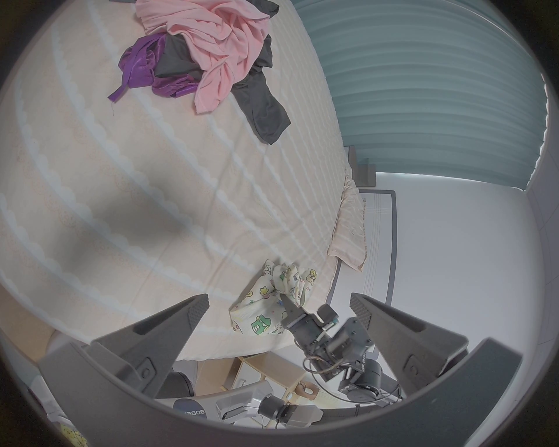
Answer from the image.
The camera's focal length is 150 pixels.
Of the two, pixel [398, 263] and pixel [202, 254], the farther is pixel [398, 263].
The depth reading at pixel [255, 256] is 35 centimeters.
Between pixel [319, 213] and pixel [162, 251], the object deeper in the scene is pixel [319, 213].
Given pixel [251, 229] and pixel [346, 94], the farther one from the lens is pixel [346, 94].
